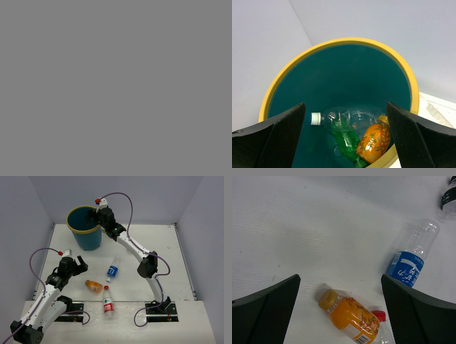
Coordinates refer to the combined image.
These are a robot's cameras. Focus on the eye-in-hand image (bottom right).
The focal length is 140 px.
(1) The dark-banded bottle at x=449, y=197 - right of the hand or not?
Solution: Yes
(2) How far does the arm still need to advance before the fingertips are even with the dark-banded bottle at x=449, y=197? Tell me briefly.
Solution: About 11.8 inches along the axis.
